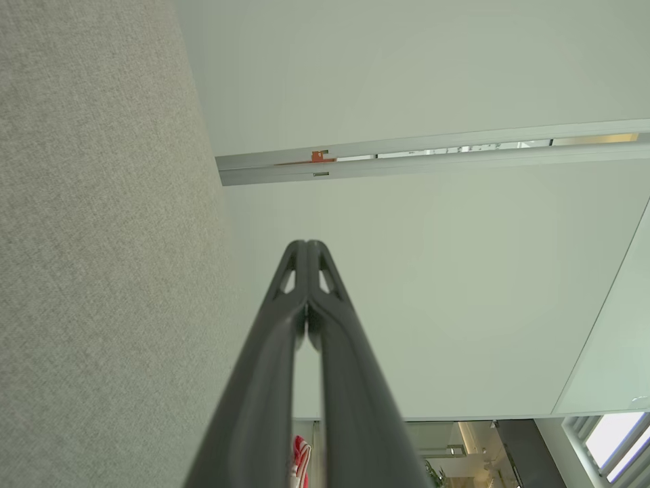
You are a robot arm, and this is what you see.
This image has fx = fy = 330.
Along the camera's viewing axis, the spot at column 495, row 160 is 75.2 centimetres out.
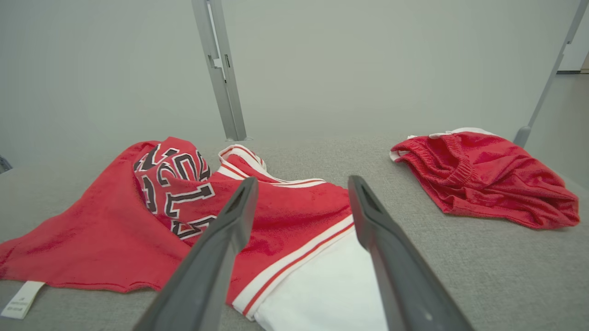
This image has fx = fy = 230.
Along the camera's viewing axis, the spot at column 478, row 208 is 24.4 centimetres out.
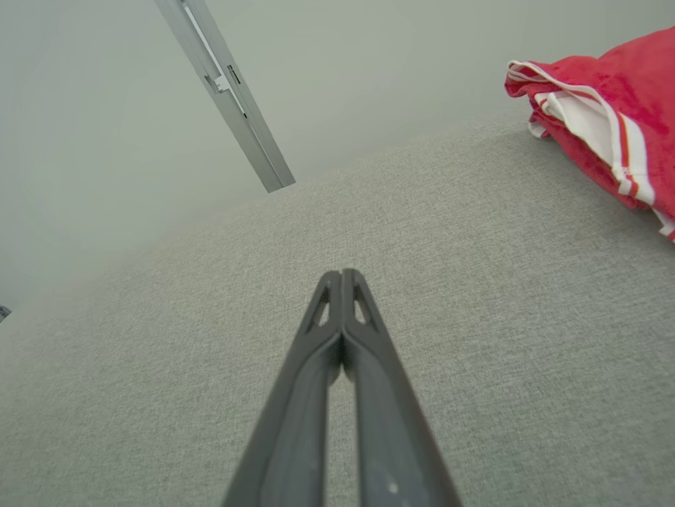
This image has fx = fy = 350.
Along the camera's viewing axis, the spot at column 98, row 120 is 69.5 centimetres out.
